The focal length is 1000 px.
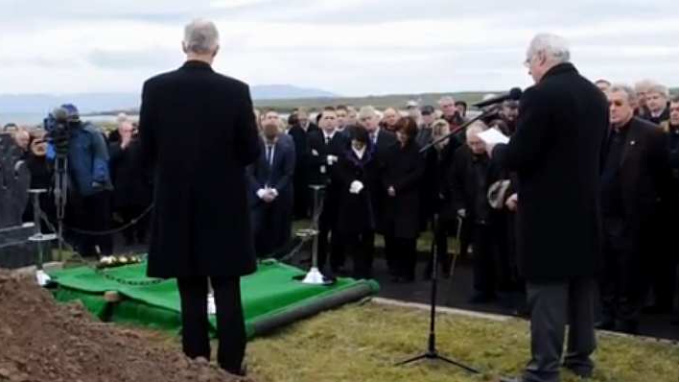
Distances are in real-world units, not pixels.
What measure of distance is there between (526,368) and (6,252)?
5803 millimetres

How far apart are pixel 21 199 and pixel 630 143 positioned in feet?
19.6

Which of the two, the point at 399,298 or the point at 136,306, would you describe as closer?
the point at 136,306

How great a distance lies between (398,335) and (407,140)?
3960mm

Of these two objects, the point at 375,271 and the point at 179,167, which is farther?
the point at 375,271

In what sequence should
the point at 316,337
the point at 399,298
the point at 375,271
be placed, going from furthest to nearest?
the point at 375,271, the point at 399,298, the point at 316,337

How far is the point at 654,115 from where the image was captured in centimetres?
1016

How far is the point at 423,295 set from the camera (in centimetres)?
1005

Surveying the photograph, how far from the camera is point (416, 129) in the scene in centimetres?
1122

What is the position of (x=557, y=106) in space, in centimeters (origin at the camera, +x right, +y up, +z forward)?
(121, 47, 553)

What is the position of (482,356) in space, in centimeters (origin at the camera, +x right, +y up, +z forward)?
(97, -112, 678)

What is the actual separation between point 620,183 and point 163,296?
3769 mm

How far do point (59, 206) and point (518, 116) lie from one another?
20.8 ft

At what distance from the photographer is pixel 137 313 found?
7917 millimetres

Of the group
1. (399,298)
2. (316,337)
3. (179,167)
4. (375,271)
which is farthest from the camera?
(375,271)

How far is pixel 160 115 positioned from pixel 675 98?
476 centimetres

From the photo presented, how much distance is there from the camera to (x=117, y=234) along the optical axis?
48.3ft

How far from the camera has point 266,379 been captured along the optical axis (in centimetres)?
624

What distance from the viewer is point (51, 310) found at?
4.72 m

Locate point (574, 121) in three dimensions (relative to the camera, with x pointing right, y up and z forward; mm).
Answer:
(1310, 387, 5561)

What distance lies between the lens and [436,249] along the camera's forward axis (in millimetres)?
6685

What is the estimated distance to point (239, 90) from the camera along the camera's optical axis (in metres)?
5.53

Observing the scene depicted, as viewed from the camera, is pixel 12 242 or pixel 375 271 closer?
pixel 12 242
